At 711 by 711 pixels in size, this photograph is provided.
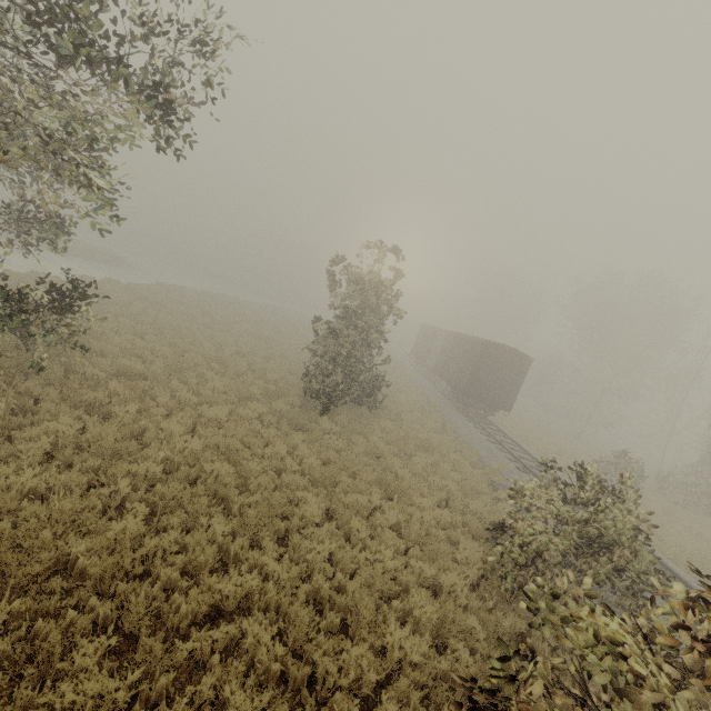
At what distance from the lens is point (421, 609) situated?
245 inches

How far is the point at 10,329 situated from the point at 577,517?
12.0 metres

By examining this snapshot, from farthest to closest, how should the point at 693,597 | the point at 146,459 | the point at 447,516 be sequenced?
the point at 447,516 > the point at 146,459 > the point at 693,597

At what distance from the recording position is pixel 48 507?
5.45 meters

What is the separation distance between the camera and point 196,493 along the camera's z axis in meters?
7.01

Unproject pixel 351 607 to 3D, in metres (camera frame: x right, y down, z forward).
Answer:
(-0.06, 4.11, 5.80)

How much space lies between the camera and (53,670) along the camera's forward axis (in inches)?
142

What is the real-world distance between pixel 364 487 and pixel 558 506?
451 cm

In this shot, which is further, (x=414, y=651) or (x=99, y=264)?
(x=99, y=264)

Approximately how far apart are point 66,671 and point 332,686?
3.11 m

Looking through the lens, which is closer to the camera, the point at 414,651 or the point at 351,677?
the point at 351,677

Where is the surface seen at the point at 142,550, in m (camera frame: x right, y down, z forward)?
(-3.10, 2.84, 5.18)

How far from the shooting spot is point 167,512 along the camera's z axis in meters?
6.66

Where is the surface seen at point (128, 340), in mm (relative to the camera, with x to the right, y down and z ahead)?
(-9366, -618, 14656)

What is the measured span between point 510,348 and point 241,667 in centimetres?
2124

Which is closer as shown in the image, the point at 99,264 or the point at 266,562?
the point at 266,562

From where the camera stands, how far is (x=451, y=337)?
28.0m

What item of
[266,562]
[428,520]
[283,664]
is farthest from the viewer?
[428,520]

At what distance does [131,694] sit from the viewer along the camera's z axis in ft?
11.9

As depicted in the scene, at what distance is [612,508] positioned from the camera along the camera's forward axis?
679 cm
